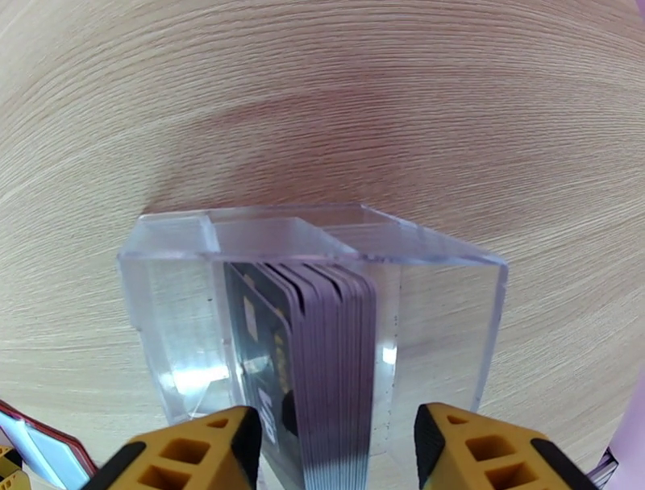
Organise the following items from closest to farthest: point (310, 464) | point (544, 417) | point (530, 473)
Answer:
point (530, 473) → point (310, 464) → point (544, 417)

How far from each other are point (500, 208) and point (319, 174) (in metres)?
0.077

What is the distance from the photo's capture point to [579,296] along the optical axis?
5.81 inches

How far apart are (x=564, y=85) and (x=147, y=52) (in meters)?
0.187

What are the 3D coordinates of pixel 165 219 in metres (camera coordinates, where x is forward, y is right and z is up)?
(0.123, -0.067, 0.013)

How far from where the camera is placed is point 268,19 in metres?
0.104

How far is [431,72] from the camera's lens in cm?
11.4

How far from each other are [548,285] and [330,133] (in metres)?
0.126

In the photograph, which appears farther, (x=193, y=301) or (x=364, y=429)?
(x=193, y=301)

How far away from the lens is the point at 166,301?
124 mm

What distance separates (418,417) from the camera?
89mm

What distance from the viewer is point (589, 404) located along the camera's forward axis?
0.177m

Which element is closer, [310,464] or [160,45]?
[310,464]

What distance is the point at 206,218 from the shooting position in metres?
0.119

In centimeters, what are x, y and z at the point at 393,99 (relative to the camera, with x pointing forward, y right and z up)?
(11.6, 2.2, 5.7)

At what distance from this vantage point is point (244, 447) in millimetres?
75

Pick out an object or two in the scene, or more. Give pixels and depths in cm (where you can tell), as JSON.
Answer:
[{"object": "clear plastic case", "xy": [185, 321]}, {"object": "credit cards", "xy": [322, 355], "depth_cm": 6.8}]

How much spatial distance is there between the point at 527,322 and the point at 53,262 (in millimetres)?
243
